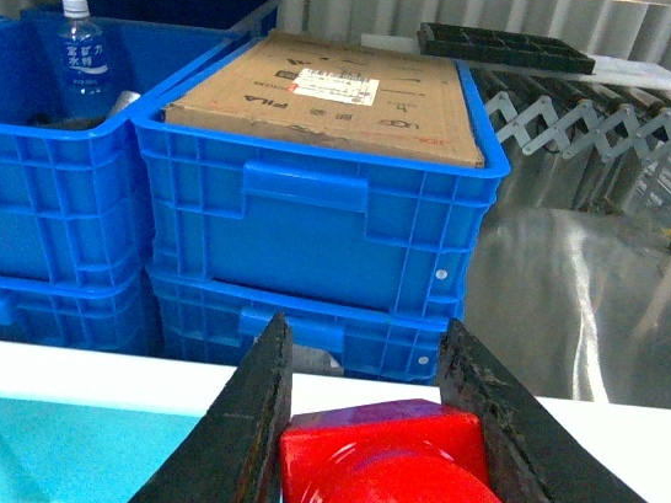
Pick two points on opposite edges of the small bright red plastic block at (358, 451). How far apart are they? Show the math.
Physical span: about 3.2 cm
Opposite edges: (280, 451), (483, 451)
Span in the image = 483 - 280 = 203 px
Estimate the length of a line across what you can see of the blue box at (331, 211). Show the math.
Physical span: about 30.9 cm
Opposite edges: (156, 237), (497, 187)
Span in the image = sqrt((497 - 156)^2 + (237 - 187)^2) = 345 px
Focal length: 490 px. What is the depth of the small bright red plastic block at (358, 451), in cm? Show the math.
Distance from the camera = focal length * physical span / span in the image = 490 * 3.2 / 203 = 7.7 cm
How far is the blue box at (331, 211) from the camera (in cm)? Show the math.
Distance from the camera = focal length * physical span / span in the image = 490 * 30.9 / 345 = 43.9 cm
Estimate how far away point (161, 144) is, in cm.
41.5
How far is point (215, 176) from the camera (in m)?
0.423
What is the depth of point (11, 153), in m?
0.391
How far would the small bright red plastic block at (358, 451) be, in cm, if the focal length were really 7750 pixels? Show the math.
Distance from the camera = focal length * physical span / span in the image = 7750 * 3.2 / 203 = 122.2 cm
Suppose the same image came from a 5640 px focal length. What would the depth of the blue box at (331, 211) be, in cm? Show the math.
Distance from the camera = focal length * physical span / span in the image = 5640 * 30.9 / 345 = 505.1 cm
